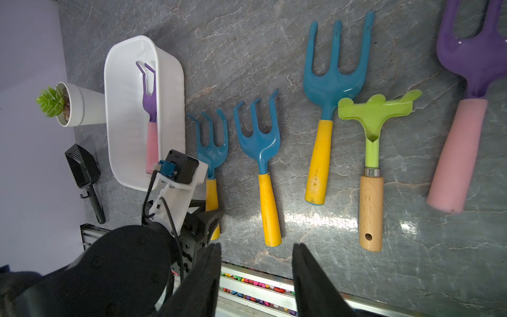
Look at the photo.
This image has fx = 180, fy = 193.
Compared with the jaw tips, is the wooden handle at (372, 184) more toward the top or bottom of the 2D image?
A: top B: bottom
A
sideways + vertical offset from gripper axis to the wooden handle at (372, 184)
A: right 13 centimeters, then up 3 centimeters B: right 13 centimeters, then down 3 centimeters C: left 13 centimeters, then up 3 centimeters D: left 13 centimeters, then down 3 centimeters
B
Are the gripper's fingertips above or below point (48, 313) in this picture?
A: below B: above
B
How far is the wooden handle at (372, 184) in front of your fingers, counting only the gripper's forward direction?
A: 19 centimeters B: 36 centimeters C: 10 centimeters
C
